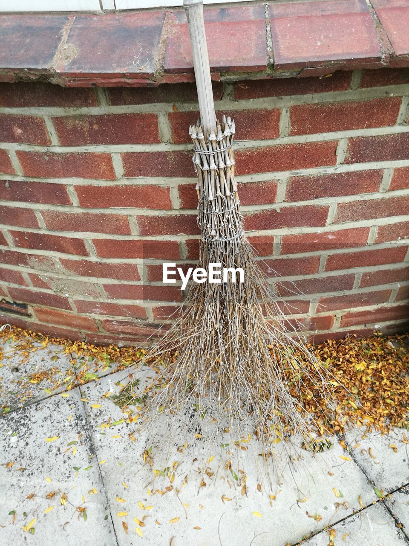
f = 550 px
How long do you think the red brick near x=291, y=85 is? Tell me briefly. 0.215m.
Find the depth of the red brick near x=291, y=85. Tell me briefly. 1.009m, roughly.
